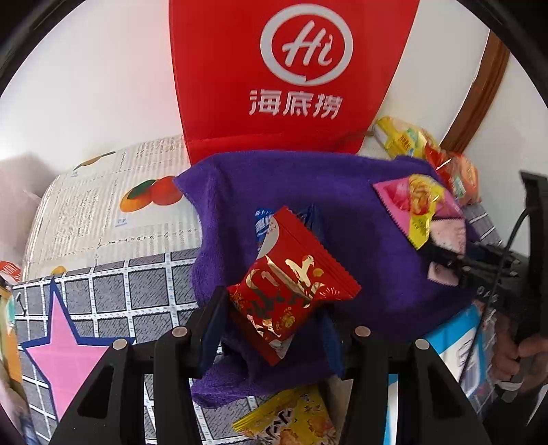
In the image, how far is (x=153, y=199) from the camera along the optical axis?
206 millimetres

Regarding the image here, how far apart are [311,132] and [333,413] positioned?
265 millimetres

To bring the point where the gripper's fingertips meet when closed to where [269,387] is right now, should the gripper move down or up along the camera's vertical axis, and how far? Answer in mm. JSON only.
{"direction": "down", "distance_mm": 53}

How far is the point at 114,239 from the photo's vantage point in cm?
17.3

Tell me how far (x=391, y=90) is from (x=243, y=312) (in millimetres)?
442

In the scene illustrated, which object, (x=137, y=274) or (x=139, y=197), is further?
(x=139, y=197)

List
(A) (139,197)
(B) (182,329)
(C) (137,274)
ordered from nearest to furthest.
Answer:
(B) (182,329) → (C) (137,274) → (A) (139,197)

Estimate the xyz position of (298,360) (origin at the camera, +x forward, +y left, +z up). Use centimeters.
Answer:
(11.8, -1.8, -7.9)

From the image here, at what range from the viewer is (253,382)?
0.323 feet

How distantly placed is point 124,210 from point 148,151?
110 millimetres

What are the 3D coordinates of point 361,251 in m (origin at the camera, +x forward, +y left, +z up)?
(0.195, -0.091, -0.014)

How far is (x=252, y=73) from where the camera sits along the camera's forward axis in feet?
0.453

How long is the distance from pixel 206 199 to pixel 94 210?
6.37 inches

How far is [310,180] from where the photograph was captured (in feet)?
0.728

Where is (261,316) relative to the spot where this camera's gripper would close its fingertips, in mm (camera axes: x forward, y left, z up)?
(-30, 4, -5)

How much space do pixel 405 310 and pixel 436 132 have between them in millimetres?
555

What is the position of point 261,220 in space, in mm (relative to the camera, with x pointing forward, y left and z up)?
(185, 8, 15)

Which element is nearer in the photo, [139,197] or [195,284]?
[195,284]

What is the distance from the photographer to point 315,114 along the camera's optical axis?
18.9 centimetres

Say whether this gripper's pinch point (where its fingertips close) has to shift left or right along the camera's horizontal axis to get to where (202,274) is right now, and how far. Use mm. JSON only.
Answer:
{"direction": "left", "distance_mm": 46}

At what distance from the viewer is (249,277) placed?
104 millimetres

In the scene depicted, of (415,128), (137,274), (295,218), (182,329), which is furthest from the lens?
(415,128)

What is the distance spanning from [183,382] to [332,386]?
0.362ft

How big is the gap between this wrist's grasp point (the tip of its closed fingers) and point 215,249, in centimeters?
5.0

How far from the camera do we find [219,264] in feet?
0.462

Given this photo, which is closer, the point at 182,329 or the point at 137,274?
the point at 182,329

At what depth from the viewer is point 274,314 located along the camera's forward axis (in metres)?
0.097
